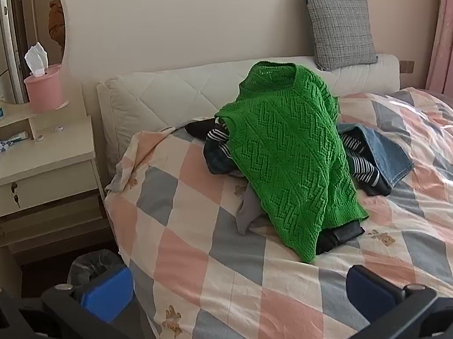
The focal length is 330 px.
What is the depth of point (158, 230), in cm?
80.0
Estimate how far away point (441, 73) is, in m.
1.837
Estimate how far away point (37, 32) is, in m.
2.911
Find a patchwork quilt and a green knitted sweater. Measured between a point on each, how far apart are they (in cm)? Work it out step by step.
Patchwork quilt: at (215, 291), depth ≈ 66.3 cm
Green knitted sweater: at (286, 145), depth ≈ 74.3 cm
Gap across the image ≈ 35.5 cm
Depth gap = 74.3 − 66.3 = 8.0 cm
Total distance = √(gap across the image² + depth gap²) = √(35.5² + 8.0²) = 36.4 cm
